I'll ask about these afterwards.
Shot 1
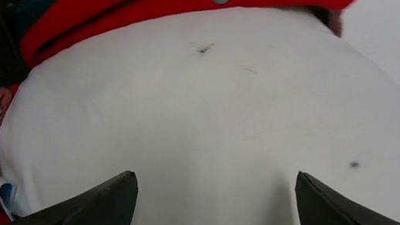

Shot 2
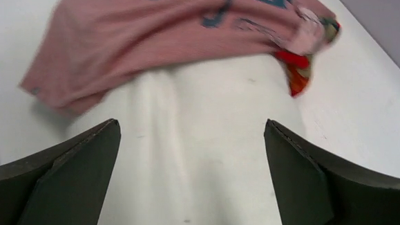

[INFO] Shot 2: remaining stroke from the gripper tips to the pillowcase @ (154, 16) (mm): 178
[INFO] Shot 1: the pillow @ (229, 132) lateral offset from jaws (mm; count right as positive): +6
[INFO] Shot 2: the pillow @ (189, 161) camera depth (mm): 245
